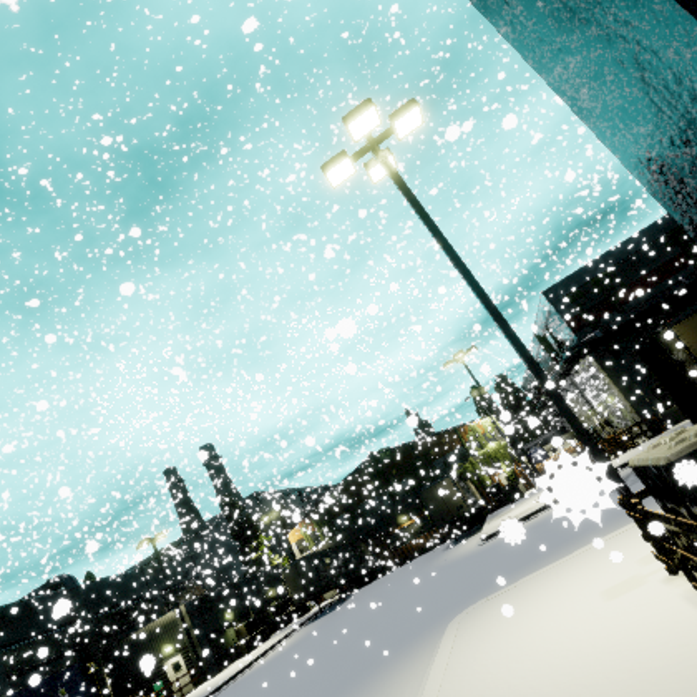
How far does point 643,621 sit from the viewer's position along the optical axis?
23.7 ft

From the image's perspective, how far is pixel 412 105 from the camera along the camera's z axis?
454 inches

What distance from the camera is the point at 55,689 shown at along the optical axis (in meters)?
31.8

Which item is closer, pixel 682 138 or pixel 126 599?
pixel 682 138

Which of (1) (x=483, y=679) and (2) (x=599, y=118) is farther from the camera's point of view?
(1) (x=483, y=679)

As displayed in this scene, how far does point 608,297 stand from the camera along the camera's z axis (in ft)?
115

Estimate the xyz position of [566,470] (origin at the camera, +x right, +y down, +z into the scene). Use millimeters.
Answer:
(478, 274, 1212)

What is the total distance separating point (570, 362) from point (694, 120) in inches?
1408

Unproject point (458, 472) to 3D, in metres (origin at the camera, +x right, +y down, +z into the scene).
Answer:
(10.37, 12.02, 51.74)

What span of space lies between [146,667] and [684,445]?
584 cm

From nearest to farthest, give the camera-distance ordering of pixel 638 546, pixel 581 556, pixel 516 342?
pixel 516 342, pixel 638 546, pixel 581 556

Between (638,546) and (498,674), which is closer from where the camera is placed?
(498,674)

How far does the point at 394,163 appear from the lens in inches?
507

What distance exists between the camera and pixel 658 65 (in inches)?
77.5

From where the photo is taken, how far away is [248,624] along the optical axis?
3832cm

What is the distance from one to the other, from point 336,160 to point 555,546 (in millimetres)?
13522

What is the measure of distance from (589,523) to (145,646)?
31614 millimetres

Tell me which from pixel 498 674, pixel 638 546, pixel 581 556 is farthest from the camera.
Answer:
pixel 581 556

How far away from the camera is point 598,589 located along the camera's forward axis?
9.57m

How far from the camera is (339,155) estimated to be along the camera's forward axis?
11.8 metres

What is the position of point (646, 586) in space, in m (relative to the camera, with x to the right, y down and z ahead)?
(4.55, 3.70, 8.47)

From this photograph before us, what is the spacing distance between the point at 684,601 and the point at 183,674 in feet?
110

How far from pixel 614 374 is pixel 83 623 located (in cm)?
3900
